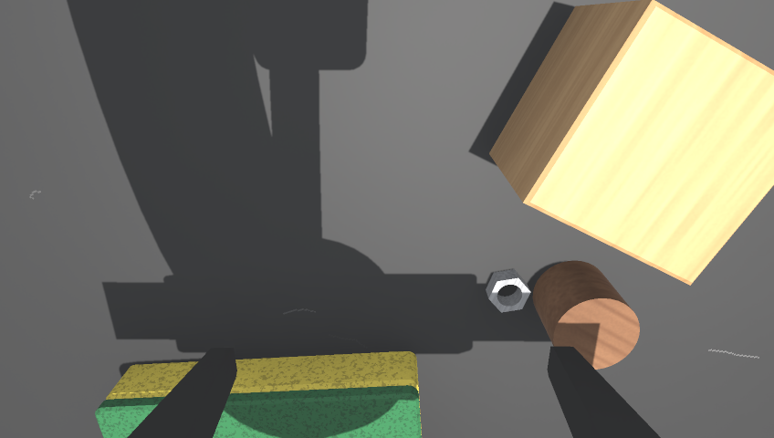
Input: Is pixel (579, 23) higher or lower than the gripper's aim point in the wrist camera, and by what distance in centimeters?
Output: up by 9.5 cm
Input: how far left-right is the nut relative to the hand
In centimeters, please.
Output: right by 4.4 cm
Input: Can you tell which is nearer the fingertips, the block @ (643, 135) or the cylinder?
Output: the cylinder
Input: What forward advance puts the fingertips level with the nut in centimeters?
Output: roughly 3.0 cm
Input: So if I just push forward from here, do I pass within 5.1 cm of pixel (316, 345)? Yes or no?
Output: yes
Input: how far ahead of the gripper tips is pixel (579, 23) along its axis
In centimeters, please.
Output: roughly 2.2 cm
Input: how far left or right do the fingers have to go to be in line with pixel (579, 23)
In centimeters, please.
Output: right by 5.1 cm
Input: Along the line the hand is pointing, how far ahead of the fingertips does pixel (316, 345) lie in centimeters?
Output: roughly 3.4 cm
